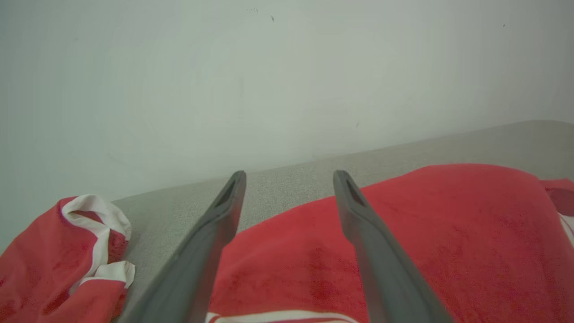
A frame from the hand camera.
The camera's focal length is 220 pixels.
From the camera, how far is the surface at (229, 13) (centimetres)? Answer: About 40.9 centimeters
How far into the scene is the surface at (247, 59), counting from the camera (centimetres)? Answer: About 44.9 centimeters
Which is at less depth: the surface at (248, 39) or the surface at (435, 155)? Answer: The surface at (435, 155)
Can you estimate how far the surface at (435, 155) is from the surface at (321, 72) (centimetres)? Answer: About 28.5 centimeters
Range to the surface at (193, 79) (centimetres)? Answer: About 45.0 centimeters
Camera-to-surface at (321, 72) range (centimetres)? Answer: About 48.2 centimeters
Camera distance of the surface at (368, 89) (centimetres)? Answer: About 51.7 centimeters
